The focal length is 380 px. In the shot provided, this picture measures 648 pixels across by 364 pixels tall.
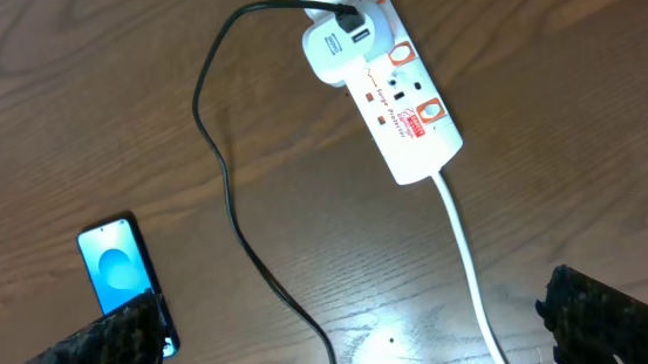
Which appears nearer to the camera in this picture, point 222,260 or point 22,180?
point 222,260

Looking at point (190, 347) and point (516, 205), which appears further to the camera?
point (190, 347)

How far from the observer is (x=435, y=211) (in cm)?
33.8

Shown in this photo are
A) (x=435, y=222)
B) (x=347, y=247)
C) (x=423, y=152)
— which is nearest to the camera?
(x=423, y=152)

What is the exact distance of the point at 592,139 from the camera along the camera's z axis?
11.95 inches

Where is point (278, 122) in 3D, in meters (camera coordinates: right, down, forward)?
(-0.043, -0.057, 0.365)

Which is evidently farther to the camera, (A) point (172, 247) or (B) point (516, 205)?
(A) point (172, 247)

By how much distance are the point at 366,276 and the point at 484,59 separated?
22.2 centimetres

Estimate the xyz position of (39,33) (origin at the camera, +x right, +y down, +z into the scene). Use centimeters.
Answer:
(-30.8, -16.1, 41.7)

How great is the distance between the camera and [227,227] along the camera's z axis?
0.389 m

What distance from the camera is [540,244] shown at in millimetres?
321

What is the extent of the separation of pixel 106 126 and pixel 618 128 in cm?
48.6

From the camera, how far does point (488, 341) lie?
1.102ft

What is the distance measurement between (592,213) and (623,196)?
28 millimetres

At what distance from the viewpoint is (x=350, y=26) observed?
28.1cm

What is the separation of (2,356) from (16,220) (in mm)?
171

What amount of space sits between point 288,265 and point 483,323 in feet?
0.615

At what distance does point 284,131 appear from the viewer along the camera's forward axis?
365mm

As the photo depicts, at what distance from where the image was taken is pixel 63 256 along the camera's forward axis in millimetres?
441

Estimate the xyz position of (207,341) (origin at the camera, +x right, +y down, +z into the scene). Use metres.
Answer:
(-0.122, 0.168, 0.408)

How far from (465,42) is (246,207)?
254 mm

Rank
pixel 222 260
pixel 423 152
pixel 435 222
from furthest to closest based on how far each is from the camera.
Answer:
pixel 222 260
pixel 435 222
pixel 423 152

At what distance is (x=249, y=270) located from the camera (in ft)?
1.274
